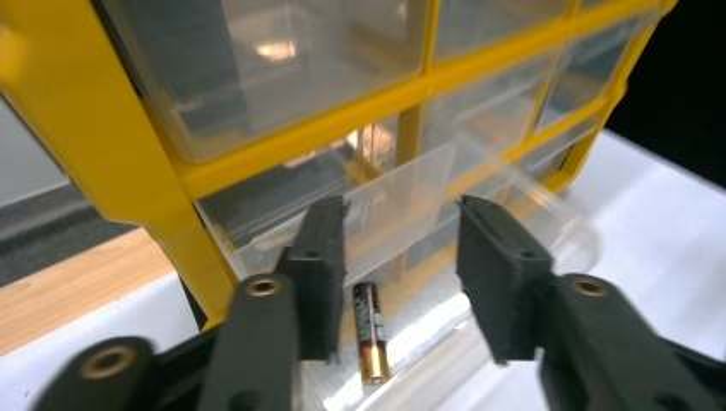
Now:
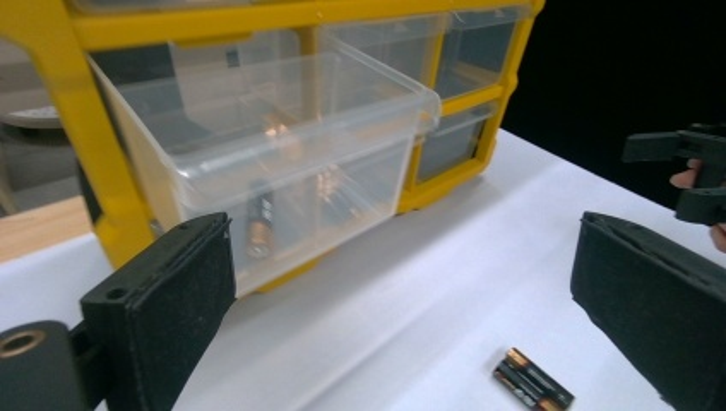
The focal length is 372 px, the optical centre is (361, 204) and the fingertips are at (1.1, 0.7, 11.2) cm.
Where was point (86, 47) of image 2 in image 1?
[195, 196]
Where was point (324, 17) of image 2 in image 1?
[434, 92]
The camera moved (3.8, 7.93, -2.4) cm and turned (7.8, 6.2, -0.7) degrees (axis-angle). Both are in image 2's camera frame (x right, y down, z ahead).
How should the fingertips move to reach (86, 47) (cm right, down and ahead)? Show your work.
Match in image 1: (195, 196)
Lens distortion: small
Without the rotation = (195, 196) rotated by (-7.8, -6.2, 0.7) degrees = (143, 245)
Disparity in y = 245 - 47 = 198 px
Pixels from centre = 245 - 204 = 41 px
Depth = (focal length · move down - pixels from centre · move ahead) / disparity = (372 · 7.93 - 41 · (-2.4)) / 198 = (2949.96 - (-98.4)) / 198 = 3048.36 / 198 = 15.4 cm
Right of the camera ≈ -11.5 cm
Down from the camera ≈ -6.6 cm
From the fingertips = (right, down, depth) - fingertips = (-11.5, -6.6, 15.4) - (1.1, 0.7, 11.2) = (-12.6, -7.3, 4.2) cm
Between the fingers? no
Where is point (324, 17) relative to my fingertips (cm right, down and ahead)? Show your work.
Match in image 1: (434, 92)
Lens distortion: small
Without the rotation = (434, 92) rotated by (-7.8, -6.2, 0.7) degrees = (392, 147)
Disparity in y = 147 - 17 = 130 px
Pixels from centre = 147 - 204 = -57 px
Depth = (focal length · move down - pixels from centre · move ahead) / disparity = (372 · 7.93 - (-57) · (-2.4)) / 130 = (2949.96 - 136.8) / 130 = 2813.16 / 130 = 21.6 cm
Right of the camera = (x - centre x) · depth / focal length = (324 - 361) · 21.6 / 372 = -2.1 cm
Down from the camera = (y - centre y) · depth / focal length = (17 - 204) · 21.6 / 372 = -10.9 cm
From the fingertips = (right, down, depth) - fingertips = (-2.1, -10.9, 21.6) - (1.1, 0.7, 11.2) = (-3.2, -11.6, 10.4) cm
Between the fingers? no
